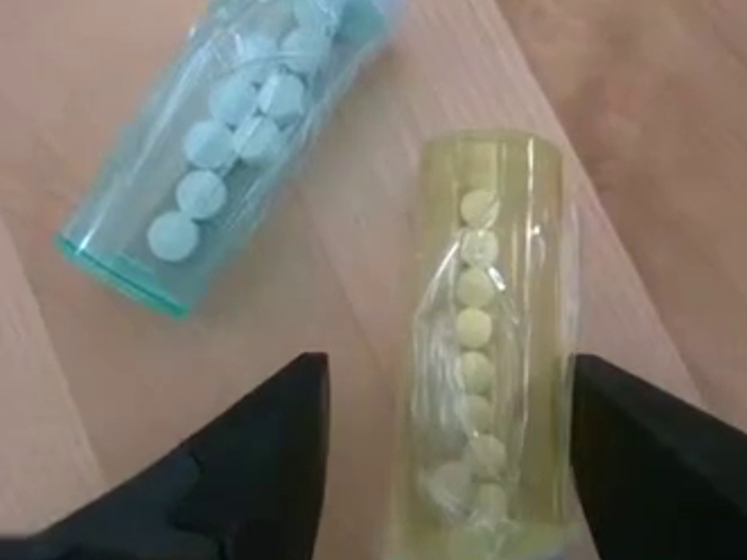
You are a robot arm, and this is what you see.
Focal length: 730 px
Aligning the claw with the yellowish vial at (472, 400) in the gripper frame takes 0.2 cm to the right and 0.2 cm down.
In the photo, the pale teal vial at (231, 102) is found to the left of the gripper.
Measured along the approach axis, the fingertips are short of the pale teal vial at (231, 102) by 1.0 cm.
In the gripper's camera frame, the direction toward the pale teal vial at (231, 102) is up.
